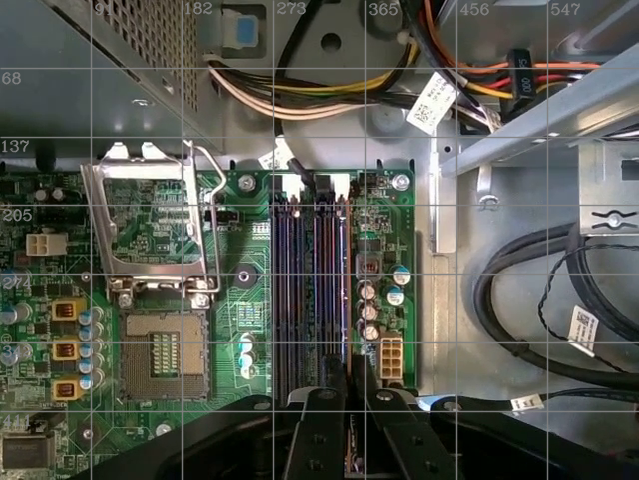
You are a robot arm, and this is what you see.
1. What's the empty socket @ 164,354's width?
0.040 m
